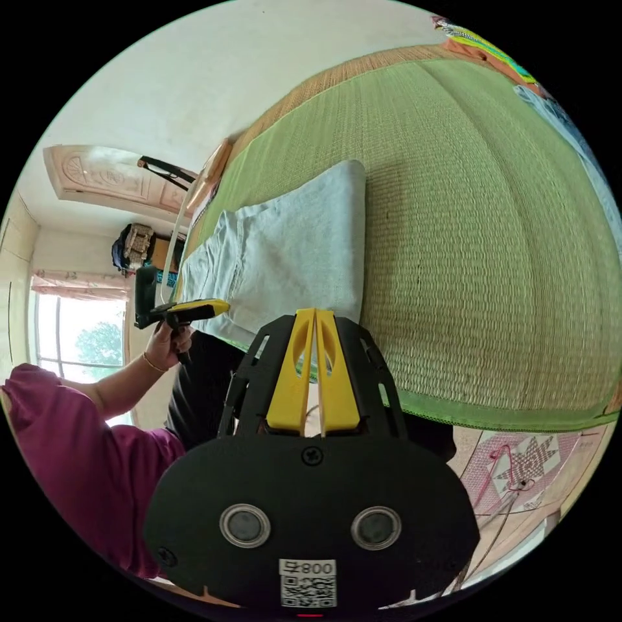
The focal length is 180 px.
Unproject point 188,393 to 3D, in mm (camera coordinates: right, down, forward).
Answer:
(-386, 235, 452)

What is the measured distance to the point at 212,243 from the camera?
0.53 meters

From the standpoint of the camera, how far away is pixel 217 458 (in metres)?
0.04

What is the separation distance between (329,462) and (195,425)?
1.860 feet

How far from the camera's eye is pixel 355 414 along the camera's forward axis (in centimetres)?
6.3

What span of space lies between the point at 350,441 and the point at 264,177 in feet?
1.93

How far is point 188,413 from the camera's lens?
0.42 meters

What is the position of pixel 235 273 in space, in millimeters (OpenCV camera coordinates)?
(-191, -107, 414)

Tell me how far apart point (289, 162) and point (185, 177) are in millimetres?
1403

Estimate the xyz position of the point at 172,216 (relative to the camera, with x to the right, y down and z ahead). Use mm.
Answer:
(-1831, -1292, 1712)

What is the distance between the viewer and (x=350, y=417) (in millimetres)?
62

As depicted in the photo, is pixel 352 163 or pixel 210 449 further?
pixel 352 163

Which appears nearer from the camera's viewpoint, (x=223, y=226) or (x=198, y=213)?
(x=223, y=226)

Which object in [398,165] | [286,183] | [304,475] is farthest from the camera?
[286,183]

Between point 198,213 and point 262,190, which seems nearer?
point 262,190

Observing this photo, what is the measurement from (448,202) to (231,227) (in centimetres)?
50.3

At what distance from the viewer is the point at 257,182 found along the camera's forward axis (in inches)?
17.34

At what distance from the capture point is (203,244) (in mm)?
584

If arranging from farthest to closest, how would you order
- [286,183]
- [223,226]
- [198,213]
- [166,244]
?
[166,244]
[198,213]
[223,226]
[286,183]

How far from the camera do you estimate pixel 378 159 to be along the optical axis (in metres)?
0.21

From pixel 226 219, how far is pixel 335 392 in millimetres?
584

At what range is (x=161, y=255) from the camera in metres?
1.99

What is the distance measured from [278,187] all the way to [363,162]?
0.22 meters
